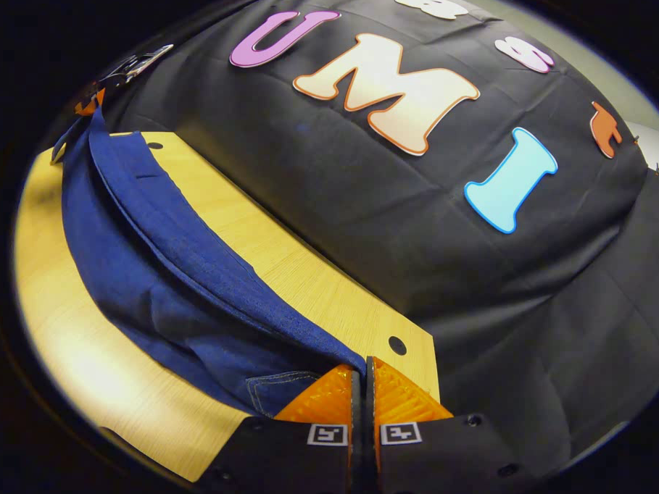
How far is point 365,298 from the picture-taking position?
54.4cm

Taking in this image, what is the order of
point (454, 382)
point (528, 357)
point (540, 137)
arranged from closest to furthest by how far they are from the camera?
point (540, 137) → point (528, 357) → point (454, 382)

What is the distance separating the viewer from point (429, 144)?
413 mm

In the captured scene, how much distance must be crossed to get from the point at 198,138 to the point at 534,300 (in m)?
1.16

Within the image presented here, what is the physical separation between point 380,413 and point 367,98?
555mm

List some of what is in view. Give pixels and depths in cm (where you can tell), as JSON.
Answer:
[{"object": "black cloth wall", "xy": [478, 267], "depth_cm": 48.1}, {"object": "jeans", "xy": [159, 282]}]

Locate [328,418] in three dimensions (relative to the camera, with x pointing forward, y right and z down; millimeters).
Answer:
(69, -4, 78)

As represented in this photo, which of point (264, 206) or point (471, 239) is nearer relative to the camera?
point (471, 239)

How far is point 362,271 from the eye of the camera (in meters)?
0.55

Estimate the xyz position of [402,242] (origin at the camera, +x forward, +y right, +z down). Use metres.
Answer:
(0.499, 0.163, -0.013)

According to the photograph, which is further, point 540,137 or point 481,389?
point 481,389

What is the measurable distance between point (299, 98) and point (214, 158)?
0.29m

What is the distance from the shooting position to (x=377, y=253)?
20.61 inches

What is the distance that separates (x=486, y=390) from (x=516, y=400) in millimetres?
119

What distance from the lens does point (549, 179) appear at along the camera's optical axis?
36.3 centimetres

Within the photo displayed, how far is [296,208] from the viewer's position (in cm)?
53.0

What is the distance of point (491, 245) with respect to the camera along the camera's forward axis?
0.45 meters

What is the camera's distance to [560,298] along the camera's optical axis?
428 mm
